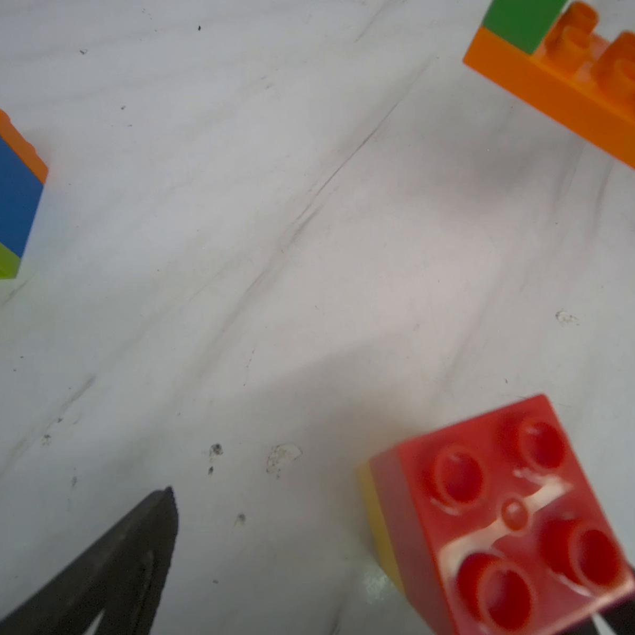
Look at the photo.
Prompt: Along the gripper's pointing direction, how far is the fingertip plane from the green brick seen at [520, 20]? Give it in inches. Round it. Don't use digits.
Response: Two inches

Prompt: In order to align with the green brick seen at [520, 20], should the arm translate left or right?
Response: Right

